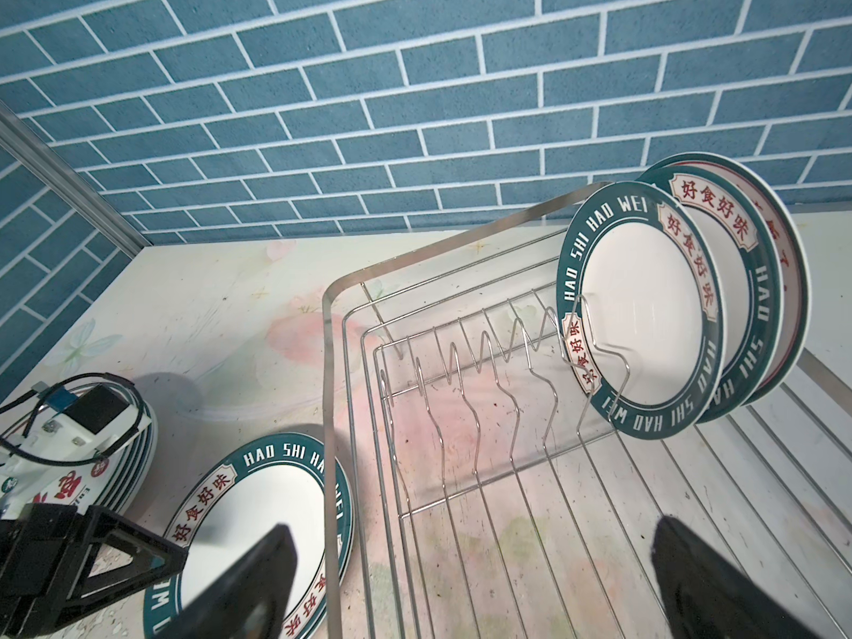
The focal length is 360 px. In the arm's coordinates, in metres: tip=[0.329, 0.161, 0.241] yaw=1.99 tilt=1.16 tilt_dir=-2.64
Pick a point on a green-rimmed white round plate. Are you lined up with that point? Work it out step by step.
Green-rimmed white round plate: pixel (638, 278)
Going straight down, the gripper lands at: (526, 610)
Offset right in the image ≈ 0.113 m
Offset up in the image ≈ 0.183 m
Image right, in the arm's axes = (cos(yaw), sin(yaw)) = (cos(1.99), sin(1.99)) = (-0.407, 0.913)
Image up, in the arm's axes = (-sin(yaw), cos(yaw)) = (-0.913, -0.407)
Move = offset right * image right + offset up * image up = 0.113 * (-0.407, 0.913) + 0.183 * (-0.913, -0.407) = (-0.213, 0.029) m
Target = tip + move = (0.329, 0.161) + (-0.213, 0.029) = (0.116, 0.190) m
Distance to move = sqrt((-0.213)^2 + 0.029^2) = 0.215 m
Lined up (within 0.02 m)? 0.215 >= 0.02, so no
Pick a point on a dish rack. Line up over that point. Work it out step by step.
Dish rack: pixel (512, 501)
Going straight down, the gripper lands at: (526, 610)
Offset right in the image ≈ -0.004 m
Offset up in the image ≈ 0.072 m
Image right, in the arm's axes = (cos(yaw), sin(yaw)) = (cos(1.99), sin(1.99)) = (-0.407, 0.913)
Image up, in the arm's axes = (-sin(yaw), cos(yaw)) = (-0.913, -0.407)
Move = offset right * image right + offset up * image up = -0.004 * (-0.407, 0.913) + 0.072 * (-0.913, -0.407) = (-0.064, -0.033) m
Target = tip + move = (0.329, 0.161) + (-0.064, -0.033) = (0.265, 0.128) m
Distance to move = sqrt((-0.064)^2 + (-0.033)^2) = 0.072 m
Lined up before the move (within 0.02 m)? 0.072 >= 0.02, so no
